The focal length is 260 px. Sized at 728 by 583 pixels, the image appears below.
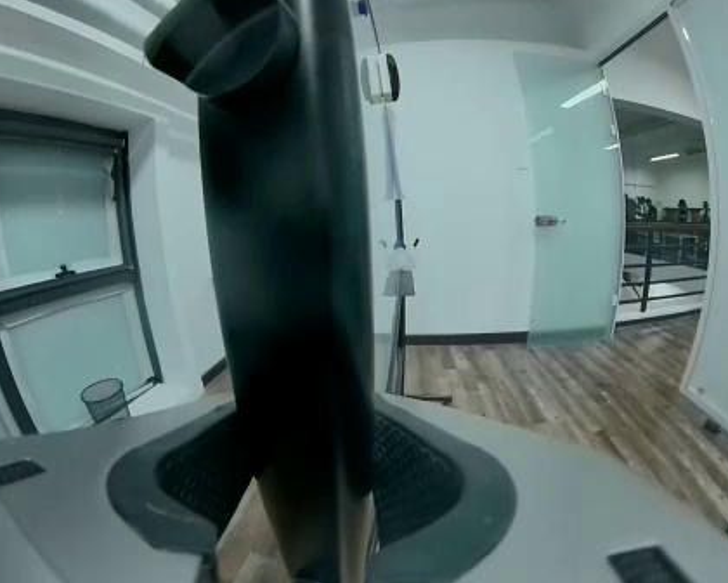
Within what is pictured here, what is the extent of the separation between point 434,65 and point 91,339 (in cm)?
314.9

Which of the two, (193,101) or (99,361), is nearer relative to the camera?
(99,361)

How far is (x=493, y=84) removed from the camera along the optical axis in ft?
5.538

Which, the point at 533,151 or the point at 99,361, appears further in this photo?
the point at 533,151

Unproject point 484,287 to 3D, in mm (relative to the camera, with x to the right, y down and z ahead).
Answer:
(996, -25, 2148)

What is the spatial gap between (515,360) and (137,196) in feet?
9.533

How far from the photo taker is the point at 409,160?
1.941 metres

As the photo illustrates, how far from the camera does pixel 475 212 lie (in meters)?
1.992

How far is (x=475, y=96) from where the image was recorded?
1.736 meters

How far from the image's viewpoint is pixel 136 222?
1.193 m

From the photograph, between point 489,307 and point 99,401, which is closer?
point 99,401

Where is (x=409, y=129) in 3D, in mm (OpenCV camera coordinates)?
(407, -1264, 1871)

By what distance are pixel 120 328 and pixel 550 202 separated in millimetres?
3269

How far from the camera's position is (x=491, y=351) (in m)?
2.160

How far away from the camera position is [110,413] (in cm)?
91.7

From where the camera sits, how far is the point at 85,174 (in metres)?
0.884

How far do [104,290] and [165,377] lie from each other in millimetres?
745

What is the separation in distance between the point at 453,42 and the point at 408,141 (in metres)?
0.981

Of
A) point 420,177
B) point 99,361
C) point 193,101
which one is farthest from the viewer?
point 420,177

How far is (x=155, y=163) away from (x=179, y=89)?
542 mm

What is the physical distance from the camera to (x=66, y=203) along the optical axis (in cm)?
80.2

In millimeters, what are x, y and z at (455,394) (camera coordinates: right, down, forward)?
(586, 651, 1636)

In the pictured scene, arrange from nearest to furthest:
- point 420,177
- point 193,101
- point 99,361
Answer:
1. point 99,361
2. point 193,101
3. point 420,177
